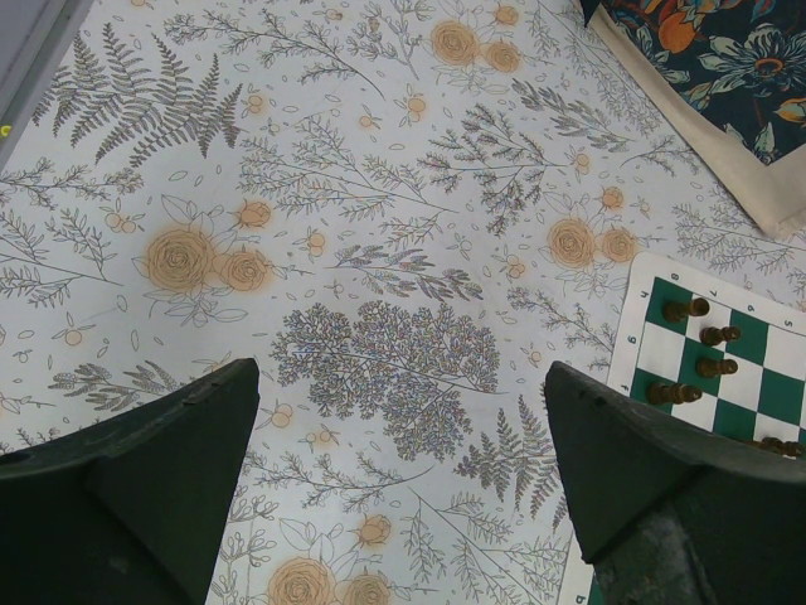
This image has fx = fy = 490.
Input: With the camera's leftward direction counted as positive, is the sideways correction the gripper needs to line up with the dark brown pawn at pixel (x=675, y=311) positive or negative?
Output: Negative.
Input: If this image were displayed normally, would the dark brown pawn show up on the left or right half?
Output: Right.
